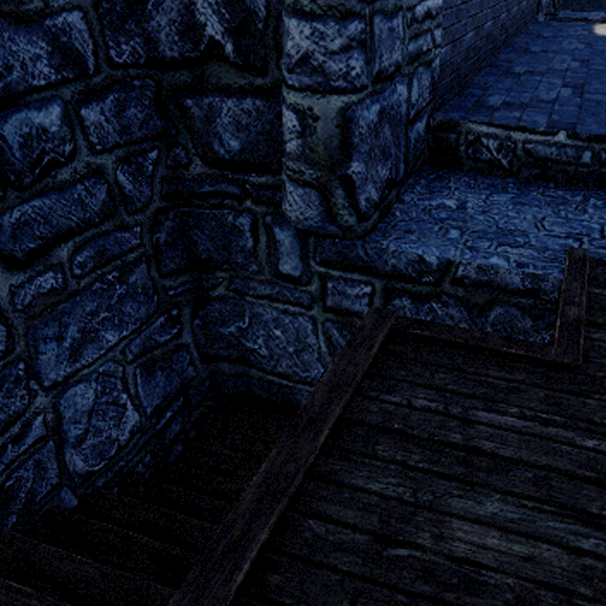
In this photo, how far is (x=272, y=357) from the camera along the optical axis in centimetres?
520

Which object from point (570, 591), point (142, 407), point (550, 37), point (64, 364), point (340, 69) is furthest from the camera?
point (550, 37)

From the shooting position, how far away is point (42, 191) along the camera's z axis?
12.0ft

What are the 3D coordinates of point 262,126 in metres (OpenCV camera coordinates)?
(-0.25, -1.20, 4.16)

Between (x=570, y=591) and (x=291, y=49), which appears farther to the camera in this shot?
(x=291, y=49)

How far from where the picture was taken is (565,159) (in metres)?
5.08

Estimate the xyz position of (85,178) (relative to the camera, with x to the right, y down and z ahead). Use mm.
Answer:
(-1368, -762, 3926)

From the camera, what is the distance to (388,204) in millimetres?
4648

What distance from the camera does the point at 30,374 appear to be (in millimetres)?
3699

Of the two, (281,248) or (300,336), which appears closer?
(281,248)

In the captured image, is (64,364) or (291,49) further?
(64,364)

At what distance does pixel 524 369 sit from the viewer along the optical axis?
2.76 metres

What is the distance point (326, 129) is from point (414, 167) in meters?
1.76

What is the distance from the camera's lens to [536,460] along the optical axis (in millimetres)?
2202

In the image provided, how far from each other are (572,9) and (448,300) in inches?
908

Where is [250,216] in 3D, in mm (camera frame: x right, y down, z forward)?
(-379, -645, 4558)

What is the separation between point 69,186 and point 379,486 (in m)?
2.82

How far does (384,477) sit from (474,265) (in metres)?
2.19

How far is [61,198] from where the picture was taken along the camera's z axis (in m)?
3.77

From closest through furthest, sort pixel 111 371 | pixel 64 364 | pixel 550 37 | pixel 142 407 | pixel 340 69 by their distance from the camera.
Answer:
pixel 340 69, pixel 64 364, pixel 111 371, pixel 142 407, pixel 550 37

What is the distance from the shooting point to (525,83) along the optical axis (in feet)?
22.6

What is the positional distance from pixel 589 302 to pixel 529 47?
26.1 feet

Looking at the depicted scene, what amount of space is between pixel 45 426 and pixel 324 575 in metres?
2.71
